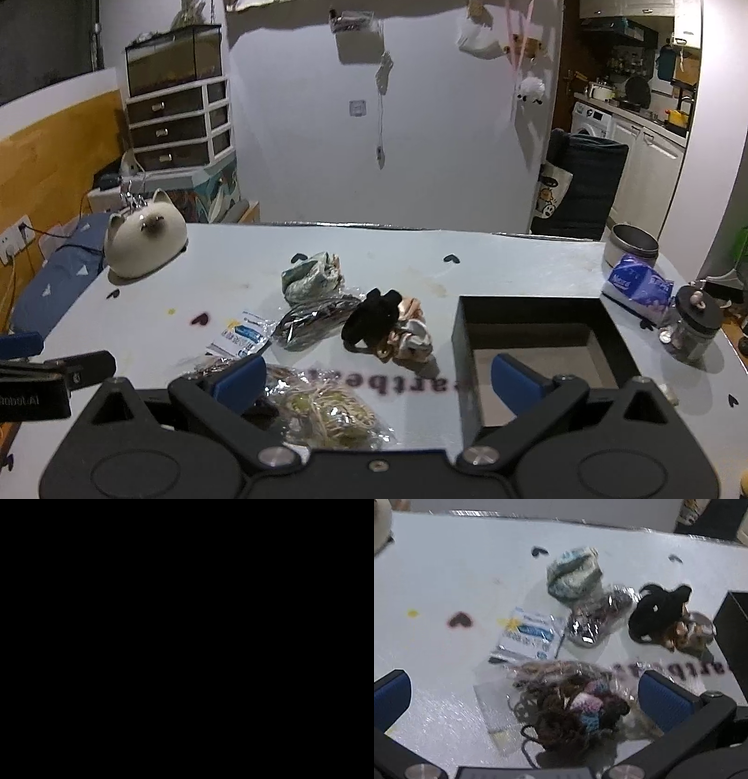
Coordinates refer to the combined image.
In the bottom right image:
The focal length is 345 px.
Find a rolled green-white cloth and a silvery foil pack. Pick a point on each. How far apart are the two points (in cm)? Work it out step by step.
Rolled green-white cloth: at (574, 573), depth ~ 46.0 cm
Silvery foil pack: at (597, 619), depth ~ 41.4 cm
Offset in the image plane ~ 6.3 cm
Depth offset = 46.0 - 41.4 = 4.6 cm
Straight-line distance = sqrt(offset in the image plane**2 + depth offset**2) = sqrt(6.3**2 + 4.6**2) = 7.8 cm
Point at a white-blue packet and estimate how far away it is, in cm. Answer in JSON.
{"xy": [528, 633], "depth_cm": 40.0}
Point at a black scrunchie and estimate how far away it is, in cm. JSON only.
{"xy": [657, 612], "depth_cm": 41.5}
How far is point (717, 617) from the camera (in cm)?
43.7
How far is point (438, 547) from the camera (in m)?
0.539
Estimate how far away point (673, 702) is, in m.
0.106
